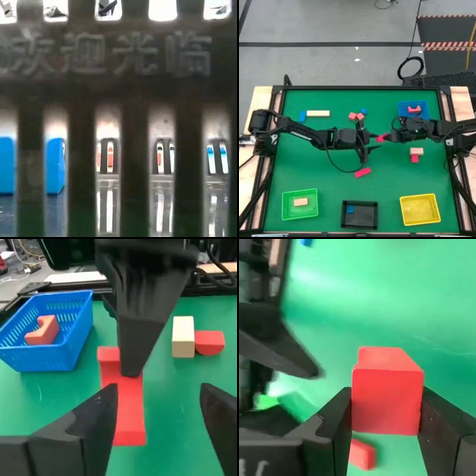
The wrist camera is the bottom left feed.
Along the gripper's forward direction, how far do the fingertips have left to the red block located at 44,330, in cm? 22.0 cm
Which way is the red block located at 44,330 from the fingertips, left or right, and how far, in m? 0.155 m to the left
